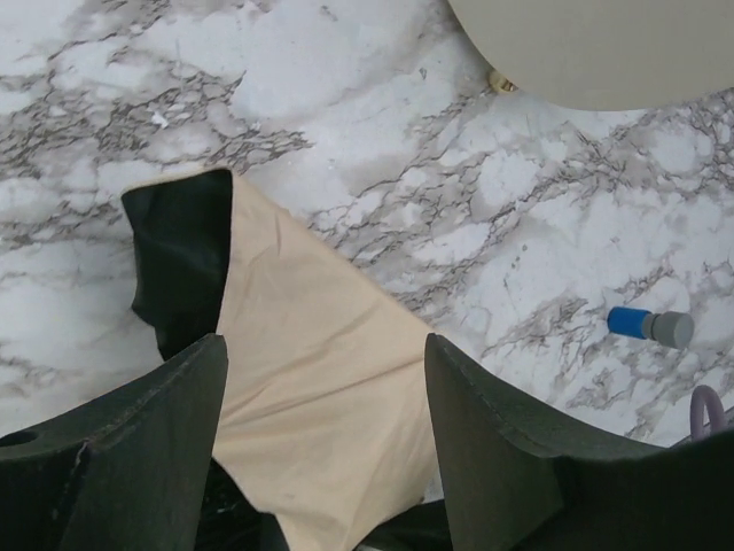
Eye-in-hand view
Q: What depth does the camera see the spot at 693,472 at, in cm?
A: approx. 4.0cm
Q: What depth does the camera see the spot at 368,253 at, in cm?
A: approx. 34.6cm
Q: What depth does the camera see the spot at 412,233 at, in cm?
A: approx. 36.3cm
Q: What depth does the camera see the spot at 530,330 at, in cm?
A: approx. 43.7cm
